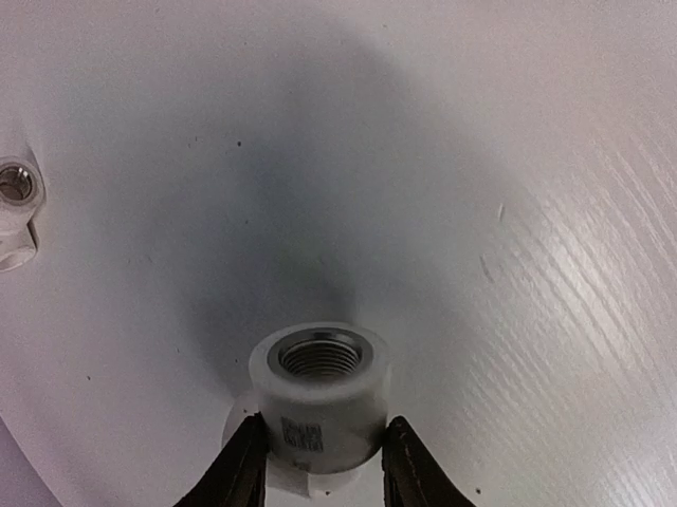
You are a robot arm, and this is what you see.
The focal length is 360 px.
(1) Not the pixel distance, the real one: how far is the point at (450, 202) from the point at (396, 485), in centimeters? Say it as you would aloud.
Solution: Eight centimetres.
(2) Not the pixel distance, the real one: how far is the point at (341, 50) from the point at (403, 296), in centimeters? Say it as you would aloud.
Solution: Eight centimetres.
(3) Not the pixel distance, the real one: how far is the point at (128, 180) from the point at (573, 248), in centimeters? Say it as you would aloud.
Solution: Sixteen centimetres.
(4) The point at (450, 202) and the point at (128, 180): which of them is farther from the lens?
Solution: The point at (128, 180).
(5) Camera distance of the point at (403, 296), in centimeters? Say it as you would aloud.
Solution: Ten centimetres.
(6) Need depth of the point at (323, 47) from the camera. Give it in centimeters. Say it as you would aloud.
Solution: Ten centimetres.
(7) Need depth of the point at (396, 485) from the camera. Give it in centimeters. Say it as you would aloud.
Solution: Eight centimetres.
